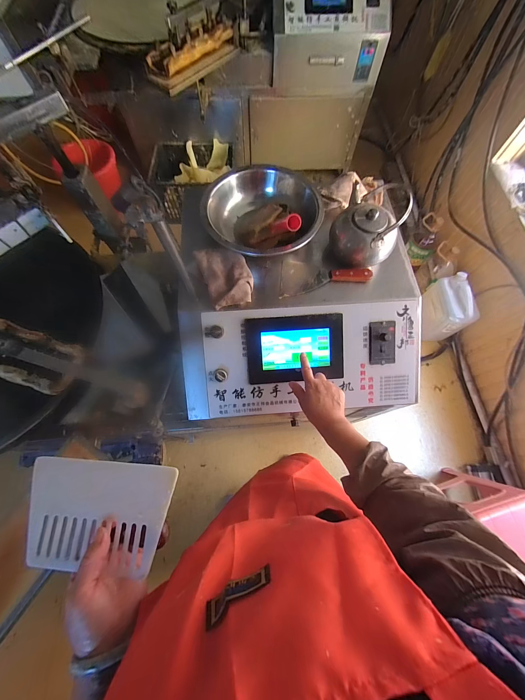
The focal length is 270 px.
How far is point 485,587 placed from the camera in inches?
8.95

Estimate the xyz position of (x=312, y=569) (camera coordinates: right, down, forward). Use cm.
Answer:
(3.9, 17.2, 21.1)

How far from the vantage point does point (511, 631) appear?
0.606ft

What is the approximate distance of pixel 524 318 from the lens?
43.75 inches

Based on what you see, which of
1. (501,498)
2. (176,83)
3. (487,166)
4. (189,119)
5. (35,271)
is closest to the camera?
(35,271)

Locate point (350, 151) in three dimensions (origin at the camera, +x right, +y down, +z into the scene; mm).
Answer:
(572, -1296, 1743)

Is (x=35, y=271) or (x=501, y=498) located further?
(x=501, y=498)

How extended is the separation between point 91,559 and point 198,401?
0.343 metres

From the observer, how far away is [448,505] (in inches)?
12.75

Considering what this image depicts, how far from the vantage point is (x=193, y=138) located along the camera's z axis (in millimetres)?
1601

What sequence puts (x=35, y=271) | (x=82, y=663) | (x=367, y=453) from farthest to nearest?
(x=35, y=271)
(x=367, y=453)
(x=82, y=663)

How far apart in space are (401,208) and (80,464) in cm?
221.6

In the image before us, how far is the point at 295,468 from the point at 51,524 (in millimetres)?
413

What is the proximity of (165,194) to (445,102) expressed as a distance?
1679mm

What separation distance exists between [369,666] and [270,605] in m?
0.069

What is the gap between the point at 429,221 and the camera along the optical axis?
1.399 m

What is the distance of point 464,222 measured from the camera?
1422mm

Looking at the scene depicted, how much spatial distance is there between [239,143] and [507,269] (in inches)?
62.43

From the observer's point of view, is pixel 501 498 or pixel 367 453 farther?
pixel 501 498

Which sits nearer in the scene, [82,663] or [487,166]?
[82,663]

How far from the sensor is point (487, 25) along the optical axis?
4.220 feet

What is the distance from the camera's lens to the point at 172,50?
1.057m

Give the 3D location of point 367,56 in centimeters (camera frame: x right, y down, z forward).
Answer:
(53.6, -149.3, 136.2)
